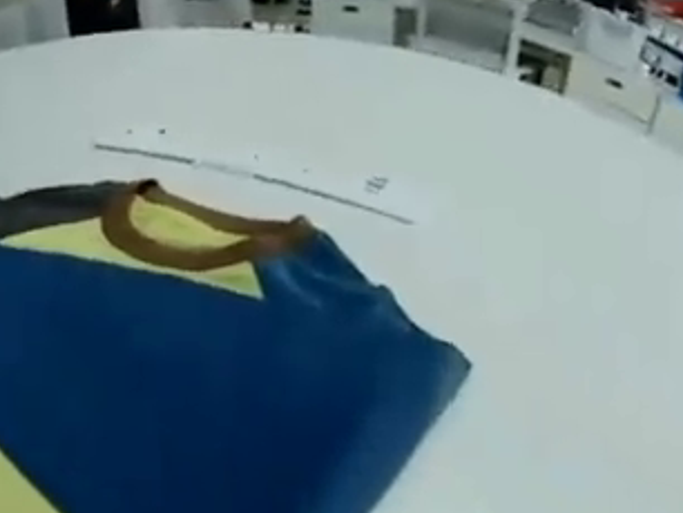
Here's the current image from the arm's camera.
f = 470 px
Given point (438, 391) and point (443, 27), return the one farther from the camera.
point (443, 27)
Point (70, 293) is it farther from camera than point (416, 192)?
no
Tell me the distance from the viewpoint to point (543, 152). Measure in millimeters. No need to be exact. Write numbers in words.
four hundred sixty-two millimetres
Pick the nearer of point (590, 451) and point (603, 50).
point (590, 451)
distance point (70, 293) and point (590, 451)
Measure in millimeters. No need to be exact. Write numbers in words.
two hundred fifty-six millimetres
